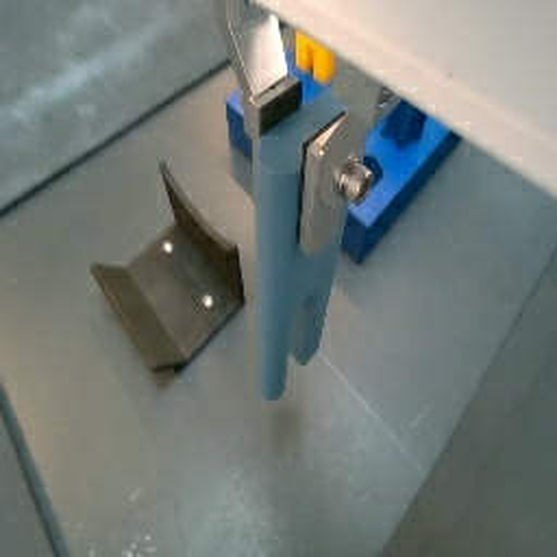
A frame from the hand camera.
(1) How big is the depth gap between the point at (175, 25) and the blue board at (392, 175)?
Solution: 14.5 cm
(2) Depth of the fixture at (164, 283) from the viewer?
Solution: 37.0 cm
(3) distance camera the point at (384, 155)
Solution: 38.5 cm
(4) The point at (236, 320) and the point at (118, 220): which is further from the camera?
Solution: the point at (118, 220)
(5) So is the point at (449, 192) further from the camera than 84 cm, would you say? (yes/no)
Solution: no
(6) Please tell me the depth of the point at (425, 316) as seen from the camera.
Solution: 35.3 cm
